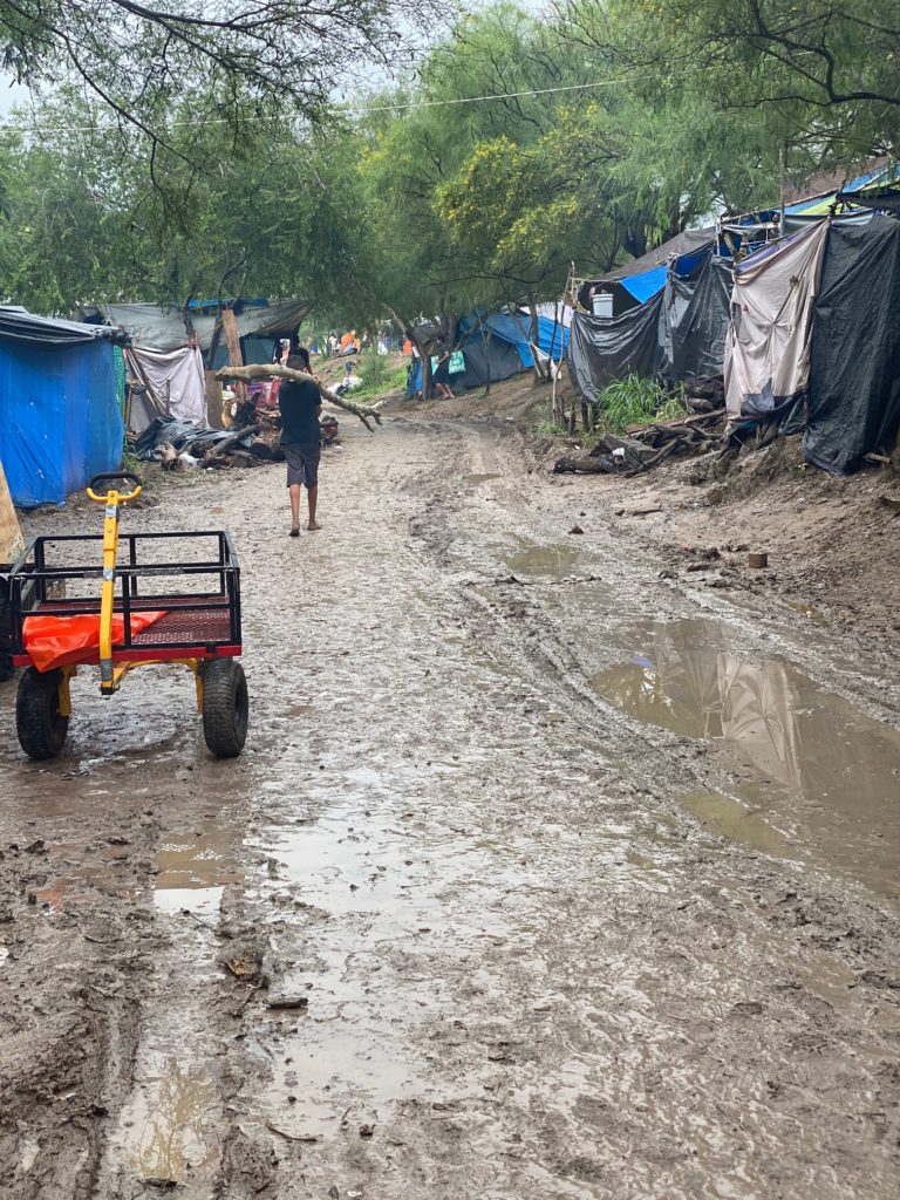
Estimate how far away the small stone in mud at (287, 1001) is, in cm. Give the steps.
Edges: (266, 1002), (308, 1001)
Physical span ≈ 12.2 cm
Span in pixels = √((308 - 266)² + (1002 - 1001)²) = 42 px
Focal length ≈ 1200 px
Distance = focal length × physical span / span in pixels = 1200 × 12.2 / 42 = 348.6 cm
